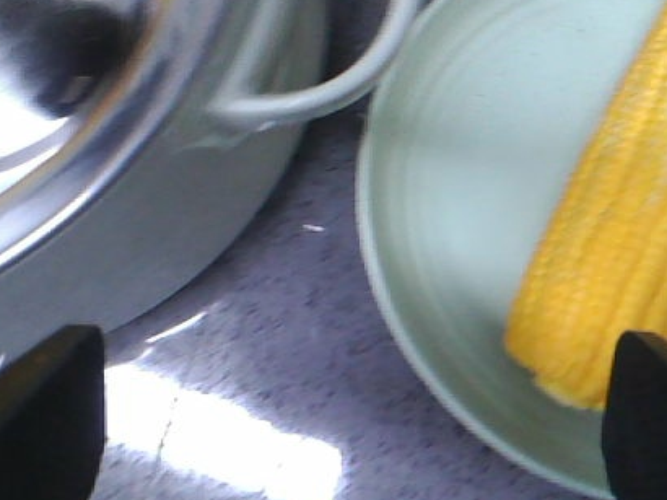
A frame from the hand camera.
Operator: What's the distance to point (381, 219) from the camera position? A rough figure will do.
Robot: Roughly 274 mm from the viewpoint.
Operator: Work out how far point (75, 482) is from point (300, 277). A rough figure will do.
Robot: ~187 mm
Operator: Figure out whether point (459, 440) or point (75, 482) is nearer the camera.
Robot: Point (75, 482) sits closer.
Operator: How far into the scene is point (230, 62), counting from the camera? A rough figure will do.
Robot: Roughly 177 mm from the viewpoint.
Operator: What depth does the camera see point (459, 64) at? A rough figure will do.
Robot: I'd estimate 284 mm.
